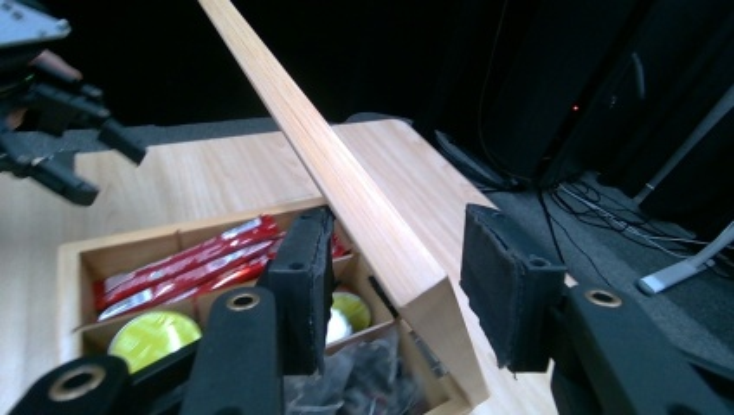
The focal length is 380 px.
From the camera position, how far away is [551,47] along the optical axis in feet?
4.581

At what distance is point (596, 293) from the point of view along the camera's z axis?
67 millimetres

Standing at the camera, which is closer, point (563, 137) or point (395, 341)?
point (395, 341)

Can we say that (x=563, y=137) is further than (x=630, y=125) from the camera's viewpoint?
No

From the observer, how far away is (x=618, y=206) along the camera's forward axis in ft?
6.176

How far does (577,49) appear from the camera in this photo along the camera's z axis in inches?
52.99

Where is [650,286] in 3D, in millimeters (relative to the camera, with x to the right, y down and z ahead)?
(1097, 306, 1443)

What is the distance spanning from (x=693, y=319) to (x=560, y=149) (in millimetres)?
804

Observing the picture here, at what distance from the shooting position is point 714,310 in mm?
1468

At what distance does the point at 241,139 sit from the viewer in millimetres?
550

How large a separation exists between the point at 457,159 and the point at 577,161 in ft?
1.857

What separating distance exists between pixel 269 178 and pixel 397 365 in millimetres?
308

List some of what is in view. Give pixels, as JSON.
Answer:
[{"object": "raised lid", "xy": [347, 184]}]

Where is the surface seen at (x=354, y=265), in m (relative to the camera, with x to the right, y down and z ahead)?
(-0.011, 0.052, 0.338)

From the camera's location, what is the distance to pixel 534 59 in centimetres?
145.1

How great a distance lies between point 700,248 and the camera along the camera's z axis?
5.595ft

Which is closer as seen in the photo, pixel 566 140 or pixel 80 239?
pixel 80 239

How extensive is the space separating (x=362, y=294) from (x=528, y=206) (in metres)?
1.577
